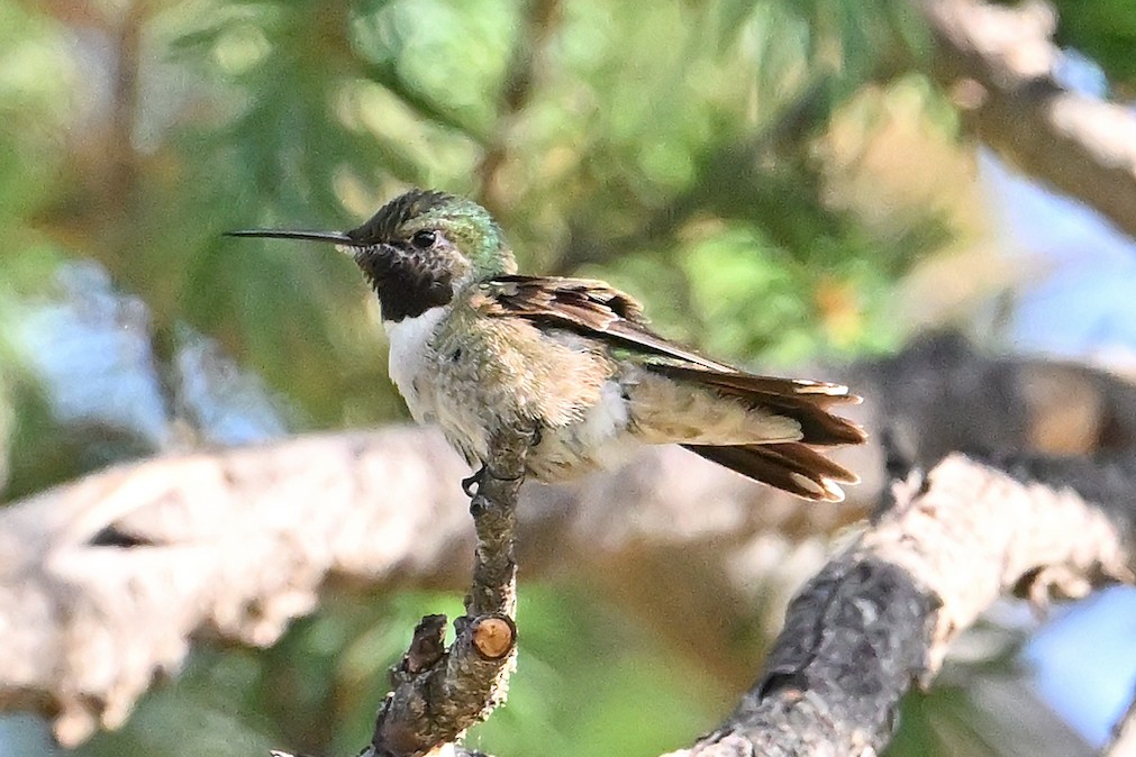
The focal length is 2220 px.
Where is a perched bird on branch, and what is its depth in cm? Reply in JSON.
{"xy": [571, 363], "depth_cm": 30.2}
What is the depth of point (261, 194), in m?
0.430
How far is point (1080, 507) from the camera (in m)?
0.411
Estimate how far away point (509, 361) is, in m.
0.299
